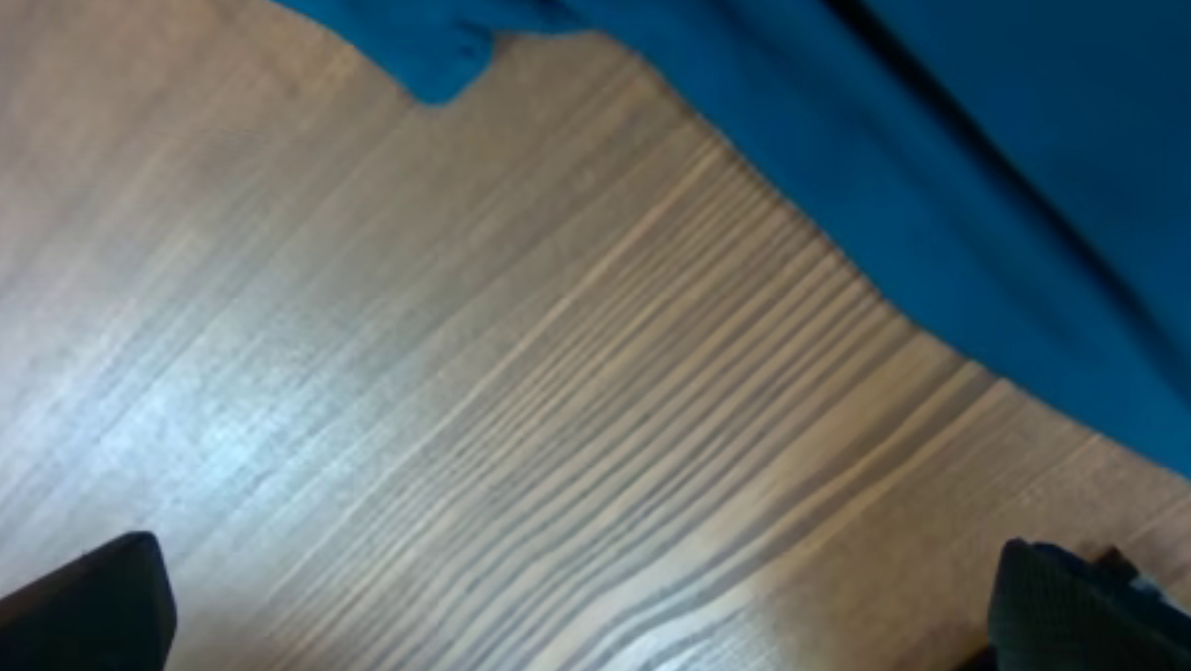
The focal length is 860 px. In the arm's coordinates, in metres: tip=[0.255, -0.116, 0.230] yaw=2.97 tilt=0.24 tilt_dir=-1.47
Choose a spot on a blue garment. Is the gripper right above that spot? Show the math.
Blue garment: pixel (1049, 19)
Spot straight below the gripper: (644, 235)
Gap right in the picture ≈ 0.127 m
Gap up in the picture ≈ 0.078 m
Picture right, in the arm's axes = (cos(yaw), sin(yaw)) = (cos(2.97), sin(2.97)) = (-0.985, 0.171)
Picture up, in the arm's axes = (-sin(yaw), cos(yaw)) = (-0.171, -0.985)
Move = gap right × picture right + gap up × picture up = 0.127 × (-0.985, 0.171) + 0.078 × (-0.171, -0.985) = (-0.138, -0.055) m
New position = tip + move = (0.255, -0.116) + (-0.138, -0.055) = (0.117, -0.171) m
Distance to move = √((-0.138)² + (-0.055)²) = 0.149 m
Lined up (within 0.02 m)? 0.149 ≥ 0.02, so no
